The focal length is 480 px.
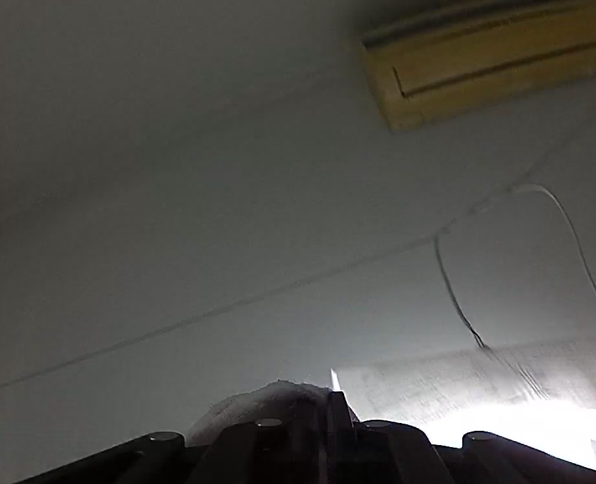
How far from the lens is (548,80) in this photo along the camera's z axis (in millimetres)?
1069

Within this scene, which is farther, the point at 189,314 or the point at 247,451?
the point at 189,314

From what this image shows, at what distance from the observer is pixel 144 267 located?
3.798 feet

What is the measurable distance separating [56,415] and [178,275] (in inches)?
18.43

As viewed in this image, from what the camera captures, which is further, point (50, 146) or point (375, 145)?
point (50, 146)

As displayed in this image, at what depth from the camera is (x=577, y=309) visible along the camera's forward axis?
0.792 m

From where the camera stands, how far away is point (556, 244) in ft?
2.844

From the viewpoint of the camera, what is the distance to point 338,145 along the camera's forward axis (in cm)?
116.8

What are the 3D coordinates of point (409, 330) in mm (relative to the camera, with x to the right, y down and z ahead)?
(208, 163, 875)

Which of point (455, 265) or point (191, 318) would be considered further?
point (191, 318)

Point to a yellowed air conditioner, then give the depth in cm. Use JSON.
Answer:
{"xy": [496, 54], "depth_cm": 103.6}

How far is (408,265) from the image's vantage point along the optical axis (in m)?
0.945

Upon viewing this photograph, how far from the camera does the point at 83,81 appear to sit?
118.8 centimetres

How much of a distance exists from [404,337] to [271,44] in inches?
32.97

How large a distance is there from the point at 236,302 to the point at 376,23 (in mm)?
829

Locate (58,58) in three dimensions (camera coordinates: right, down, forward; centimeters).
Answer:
(-63.5, -49.5, 111.1)

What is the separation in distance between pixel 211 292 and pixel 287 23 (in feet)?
2.361

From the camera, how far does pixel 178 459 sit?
84 mm
